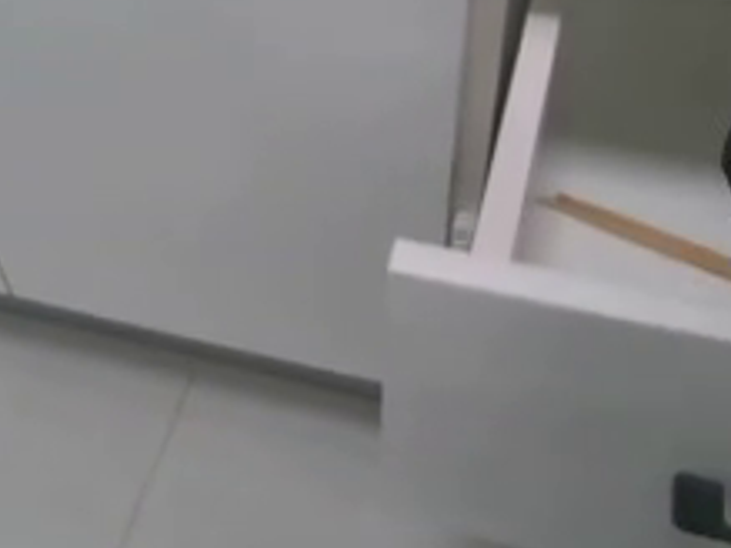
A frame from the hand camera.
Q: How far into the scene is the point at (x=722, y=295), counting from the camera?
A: 65.2 centimetres
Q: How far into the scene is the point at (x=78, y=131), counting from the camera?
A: 74.7 centimetres
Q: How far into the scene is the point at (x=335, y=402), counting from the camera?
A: 100.2 centimetres
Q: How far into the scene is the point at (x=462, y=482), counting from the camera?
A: 55.7 centimetres
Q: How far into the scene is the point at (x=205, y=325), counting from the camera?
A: 89.4 centimetres
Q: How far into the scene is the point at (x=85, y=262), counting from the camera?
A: 86.7 centimetres
